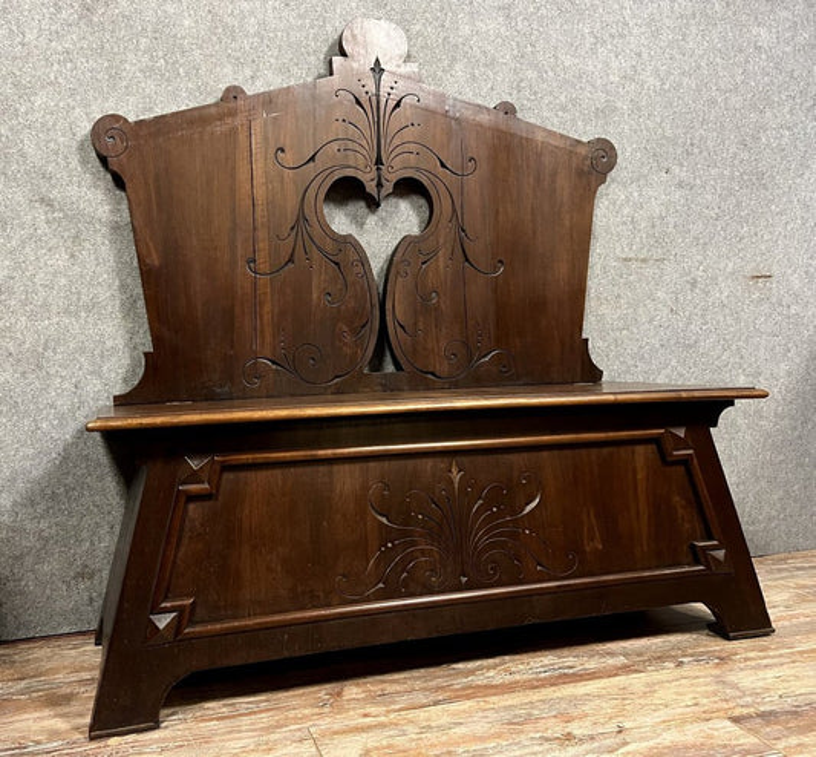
the heart-shaped cutout_width (m): 0.23
distance from camera to the heart-shaped cutout (m): 2.47
